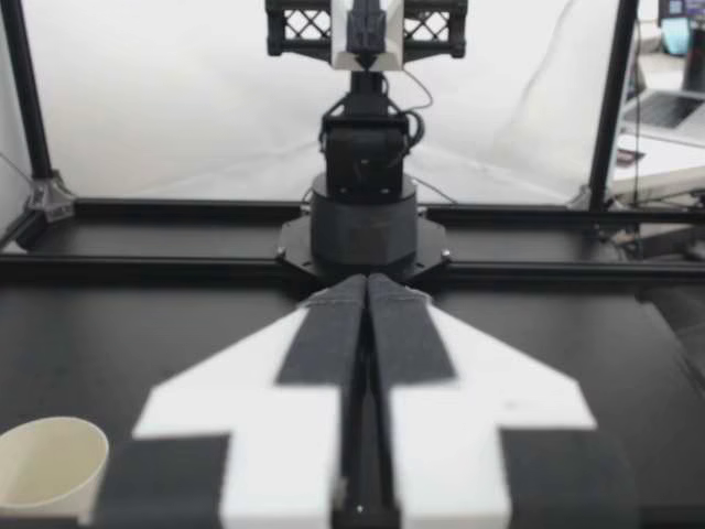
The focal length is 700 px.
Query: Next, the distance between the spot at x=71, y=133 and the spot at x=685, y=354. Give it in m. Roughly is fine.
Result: Approximately 0.67 m.
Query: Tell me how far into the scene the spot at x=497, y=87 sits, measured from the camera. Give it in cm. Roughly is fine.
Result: Around 87 cm.
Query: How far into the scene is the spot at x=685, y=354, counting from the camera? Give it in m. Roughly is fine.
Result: Depth: 0.61 m.
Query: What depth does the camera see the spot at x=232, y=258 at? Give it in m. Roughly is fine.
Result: Roughly 0.69 m from the viewpoint.
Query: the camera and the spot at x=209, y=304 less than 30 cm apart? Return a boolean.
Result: false
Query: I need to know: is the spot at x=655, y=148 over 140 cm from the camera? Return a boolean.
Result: false
